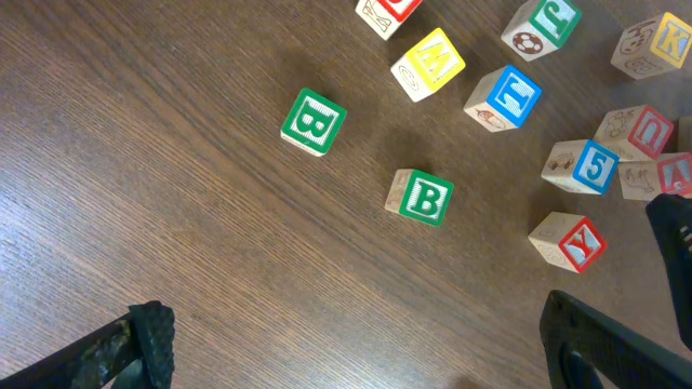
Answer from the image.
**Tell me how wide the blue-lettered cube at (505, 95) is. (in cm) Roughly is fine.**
Looks like 4 centimeters.

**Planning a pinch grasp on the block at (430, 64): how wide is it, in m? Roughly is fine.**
0.04 meters, roughly.

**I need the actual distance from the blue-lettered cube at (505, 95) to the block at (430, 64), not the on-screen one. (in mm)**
I get 54 millimeters.

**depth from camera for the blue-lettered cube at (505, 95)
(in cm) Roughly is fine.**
23 centimeters.

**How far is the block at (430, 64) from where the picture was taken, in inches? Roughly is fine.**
Close to 8 inches.

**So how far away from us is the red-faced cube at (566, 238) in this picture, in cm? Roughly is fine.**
24 centimeters or so.

